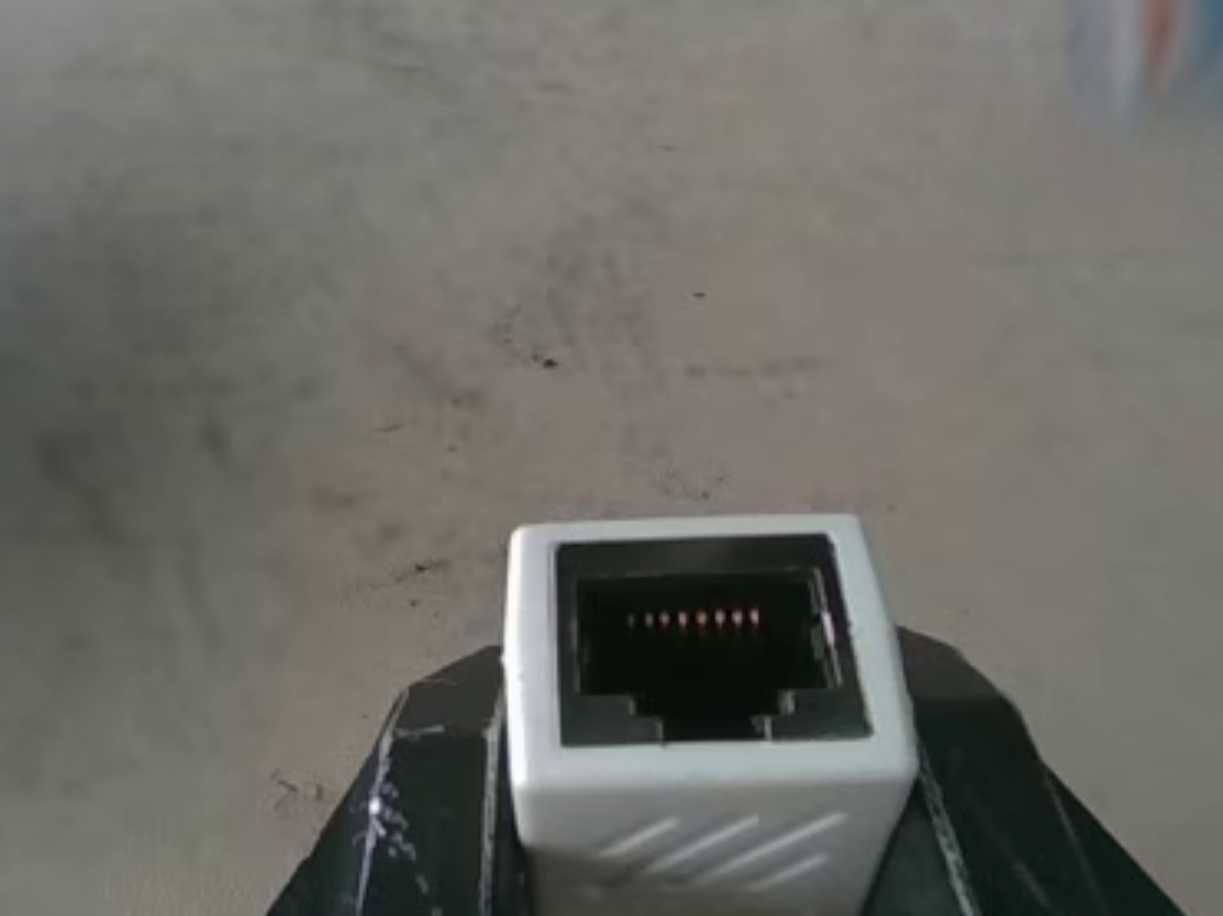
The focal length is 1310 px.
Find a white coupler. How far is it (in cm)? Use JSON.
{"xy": [703, 762], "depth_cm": 7.0}
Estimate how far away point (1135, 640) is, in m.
0.138
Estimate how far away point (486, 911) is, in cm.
6.6
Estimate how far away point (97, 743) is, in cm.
13.4
